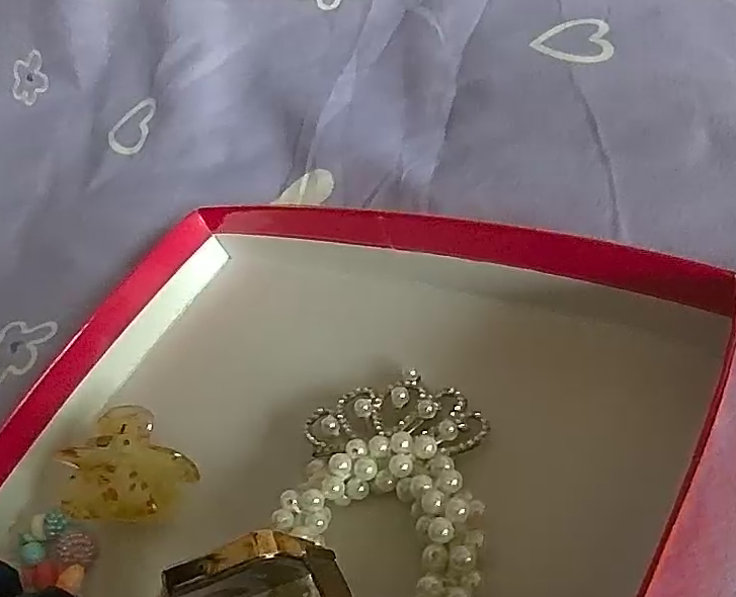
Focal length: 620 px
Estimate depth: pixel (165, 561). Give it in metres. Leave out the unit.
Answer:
0.162
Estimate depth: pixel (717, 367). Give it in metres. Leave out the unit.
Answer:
0.139
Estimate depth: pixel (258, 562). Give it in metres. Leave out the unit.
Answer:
0.117
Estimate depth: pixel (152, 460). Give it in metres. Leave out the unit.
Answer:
0.172
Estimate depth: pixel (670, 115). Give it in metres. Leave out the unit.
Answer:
0.205
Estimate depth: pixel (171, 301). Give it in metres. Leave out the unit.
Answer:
0.248
